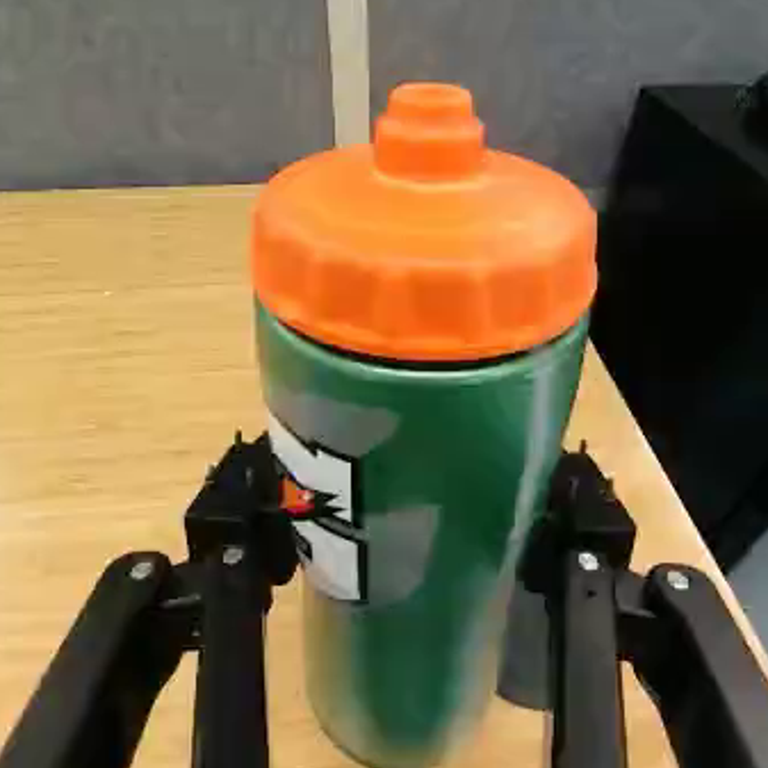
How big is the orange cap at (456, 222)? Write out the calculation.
Physical span ≈ 6.2 cm
Edges: (254, 222), (593, 222)
Span in pixels = 593 − 254 = 339 px
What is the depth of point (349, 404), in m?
0.097
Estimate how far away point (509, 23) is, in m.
0.599
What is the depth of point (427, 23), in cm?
58.8
